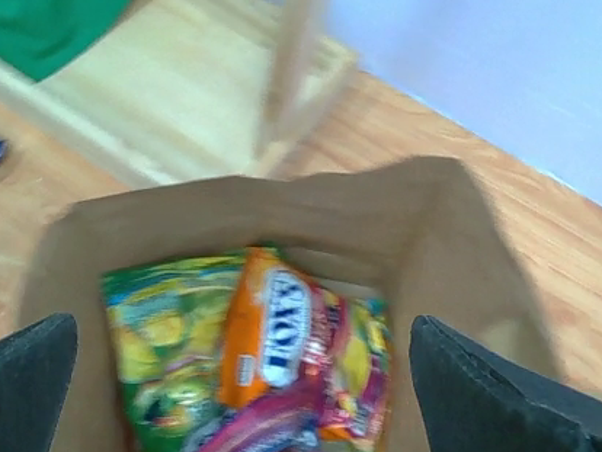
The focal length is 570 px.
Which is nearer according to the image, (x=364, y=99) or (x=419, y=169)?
(x=419, y=169)

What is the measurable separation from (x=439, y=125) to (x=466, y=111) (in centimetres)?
3.0

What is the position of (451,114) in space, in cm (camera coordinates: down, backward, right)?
(-12.1, -63.3, 16.3)

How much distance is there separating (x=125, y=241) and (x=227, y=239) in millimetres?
90

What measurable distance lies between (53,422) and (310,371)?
0.288 metres

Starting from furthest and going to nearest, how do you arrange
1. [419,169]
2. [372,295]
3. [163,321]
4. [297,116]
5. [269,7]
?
[269,7] → [297,116] → [372,295] → [163,321] → [419,169]

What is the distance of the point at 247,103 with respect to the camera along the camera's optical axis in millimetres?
597

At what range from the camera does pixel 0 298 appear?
0.481 meters

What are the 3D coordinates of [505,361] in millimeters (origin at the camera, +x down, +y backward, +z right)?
(26, -110, 39)

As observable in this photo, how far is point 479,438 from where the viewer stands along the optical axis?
10.3 centimetres

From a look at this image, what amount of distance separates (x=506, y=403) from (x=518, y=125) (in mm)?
556

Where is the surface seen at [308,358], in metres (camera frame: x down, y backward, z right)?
(0.096, -0.406, 0.006)

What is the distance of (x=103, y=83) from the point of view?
0.579 meters

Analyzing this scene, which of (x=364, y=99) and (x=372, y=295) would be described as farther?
(x=364, y=99)

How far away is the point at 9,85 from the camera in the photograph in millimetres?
509

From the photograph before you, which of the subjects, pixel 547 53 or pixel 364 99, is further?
pixel 364 99

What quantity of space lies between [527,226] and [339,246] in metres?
0.275

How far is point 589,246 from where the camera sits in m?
0.601

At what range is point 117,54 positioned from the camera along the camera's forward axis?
1.954 feet

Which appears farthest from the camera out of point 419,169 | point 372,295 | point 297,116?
point 297,116

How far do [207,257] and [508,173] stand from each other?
0.367 meters

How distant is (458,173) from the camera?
299mm

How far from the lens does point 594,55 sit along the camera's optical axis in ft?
1.638
